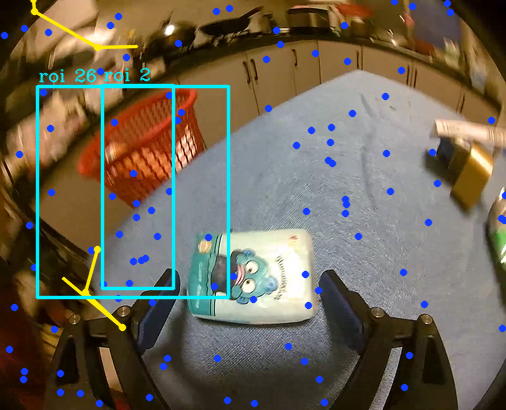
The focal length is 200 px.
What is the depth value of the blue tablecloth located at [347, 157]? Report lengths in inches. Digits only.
6.4
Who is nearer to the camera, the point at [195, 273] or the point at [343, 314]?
point at [343, 314]
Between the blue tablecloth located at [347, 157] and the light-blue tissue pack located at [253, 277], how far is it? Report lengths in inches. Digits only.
5.6
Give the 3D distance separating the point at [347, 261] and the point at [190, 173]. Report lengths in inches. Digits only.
6.5
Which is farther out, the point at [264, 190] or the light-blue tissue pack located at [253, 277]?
point at [264, 190]
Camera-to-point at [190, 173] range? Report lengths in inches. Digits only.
7.5
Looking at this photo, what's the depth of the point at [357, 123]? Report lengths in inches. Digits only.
7.6
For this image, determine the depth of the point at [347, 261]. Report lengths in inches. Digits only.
4.3
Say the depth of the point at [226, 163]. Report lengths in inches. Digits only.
7.3
